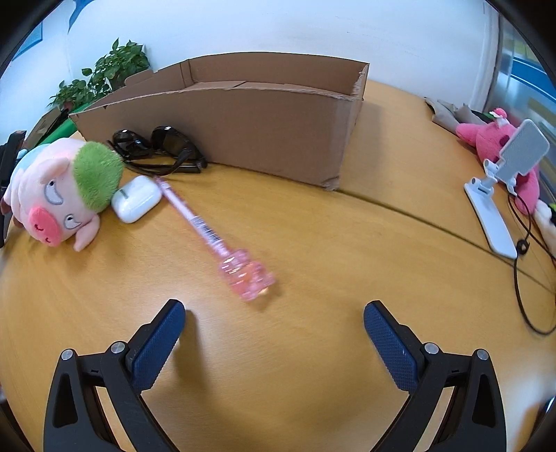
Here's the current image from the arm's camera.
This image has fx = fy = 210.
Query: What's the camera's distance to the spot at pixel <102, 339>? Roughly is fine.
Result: 4 in
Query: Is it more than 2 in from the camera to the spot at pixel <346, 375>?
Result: yep
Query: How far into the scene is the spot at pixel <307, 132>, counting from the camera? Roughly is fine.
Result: 5 in
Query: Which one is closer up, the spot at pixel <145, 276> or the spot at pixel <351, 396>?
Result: the spot at pixel <351, 396>
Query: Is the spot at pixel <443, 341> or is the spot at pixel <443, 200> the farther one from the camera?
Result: the spot at pixel <443, 200>
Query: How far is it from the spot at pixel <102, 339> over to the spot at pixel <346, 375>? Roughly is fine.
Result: 6 in
